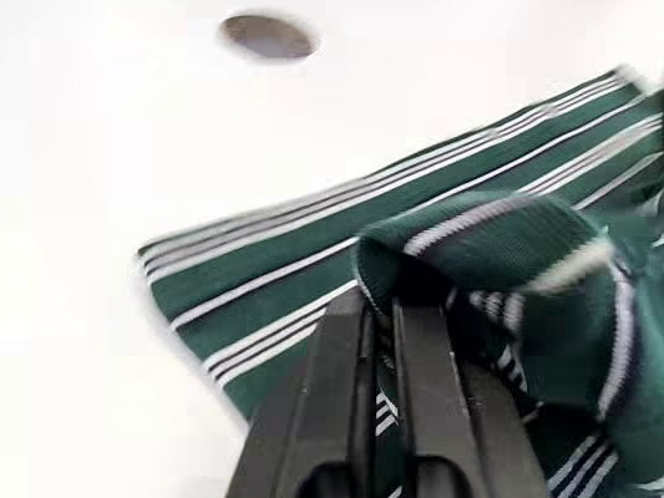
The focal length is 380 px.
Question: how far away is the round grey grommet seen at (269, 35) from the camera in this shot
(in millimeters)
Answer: Roughly 260 millimeters.

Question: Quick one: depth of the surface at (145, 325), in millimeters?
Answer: Roughly 135 millimeters.

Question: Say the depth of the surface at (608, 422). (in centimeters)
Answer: Roughly 7.3 centimeters.

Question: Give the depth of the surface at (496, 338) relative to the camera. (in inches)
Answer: Roughly 2.8 inches.

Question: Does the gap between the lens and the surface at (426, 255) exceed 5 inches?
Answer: No.

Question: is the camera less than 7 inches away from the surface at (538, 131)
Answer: No.

